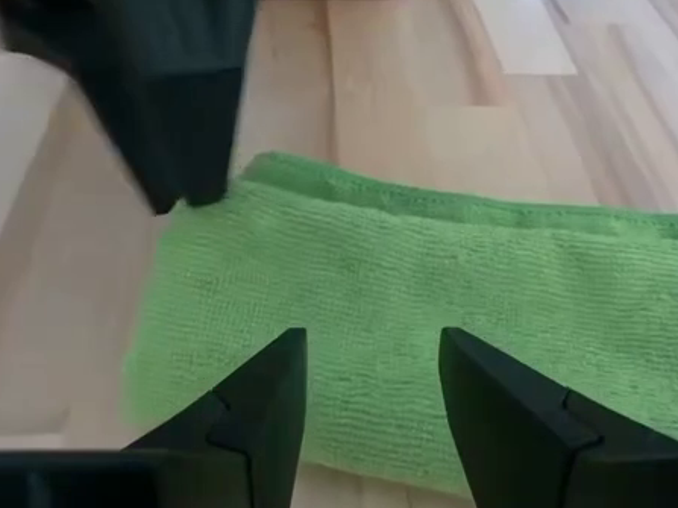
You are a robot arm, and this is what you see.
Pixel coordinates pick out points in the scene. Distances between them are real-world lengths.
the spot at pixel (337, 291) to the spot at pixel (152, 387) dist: 6.6 centimetres
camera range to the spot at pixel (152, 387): 15.3 centimetres
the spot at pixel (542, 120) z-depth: 24.5 centimetres
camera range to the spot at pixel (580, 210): 20.2 centimetres
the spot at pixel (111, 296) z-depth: 18.0 centimetres
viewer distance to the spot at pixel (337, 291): 16.5 centimetres
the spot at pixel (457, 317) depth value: 16.4 centimetres
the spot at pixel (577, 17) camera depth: 30.4 centimetres
